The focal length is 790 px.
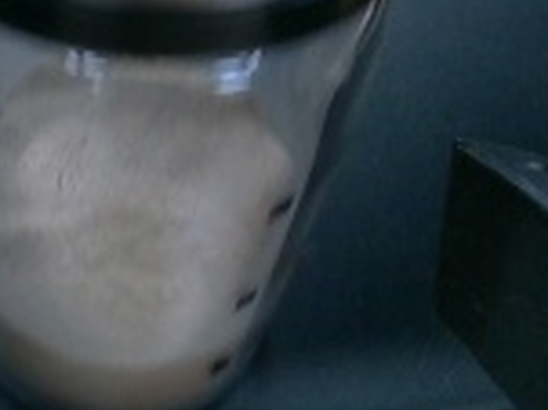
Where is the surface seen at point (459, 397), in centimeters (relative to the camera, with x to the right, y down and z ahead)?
(3.2, 3.4, 15.5)

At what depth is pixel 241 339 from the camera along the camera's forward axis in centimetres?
12.6

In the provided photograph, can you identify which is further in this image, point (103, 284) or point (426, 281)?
point (426, 281)

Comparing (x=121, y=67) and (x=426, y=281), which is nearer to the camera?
(x=121, y=67)

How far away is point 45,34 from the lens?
6.8 centimetres

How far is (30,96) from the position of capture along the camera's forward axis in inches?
2.95

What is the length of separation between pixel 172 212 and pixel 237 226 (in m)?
0.010

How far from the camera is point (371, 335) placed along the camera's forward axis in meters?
0.158

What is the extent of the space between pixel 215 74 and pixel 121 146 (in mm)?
13

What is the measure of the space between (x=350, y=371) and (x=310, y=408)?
11 millimetres

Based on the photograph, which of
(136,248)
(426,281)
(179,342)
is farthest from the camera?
(426,281)

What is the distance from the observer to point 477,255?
0.102m

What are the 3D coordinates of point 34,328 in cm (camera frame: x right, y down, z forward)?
(-3.4, 1.8, 11.0)

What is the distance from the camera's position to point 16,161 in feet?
0.272

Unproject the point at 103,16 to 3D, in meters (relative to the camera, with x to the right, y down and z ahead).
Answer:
(-0.014, -0.016, 0.065)

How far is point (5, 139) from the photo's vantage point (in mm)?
81

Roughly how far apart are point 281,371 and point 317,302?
0.055 feet

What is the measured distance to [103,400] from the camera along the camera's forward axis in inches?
4.90

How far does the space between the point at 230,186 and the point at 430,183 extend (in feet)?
0.342

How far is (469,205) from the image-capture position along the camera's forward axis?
0.336 ft

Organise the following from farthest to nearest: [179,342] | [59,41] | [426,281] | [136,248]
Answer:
[426,281]
[179,342]
[136,248]
[59,41]

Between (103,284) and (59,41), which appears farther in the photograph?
(103,284)
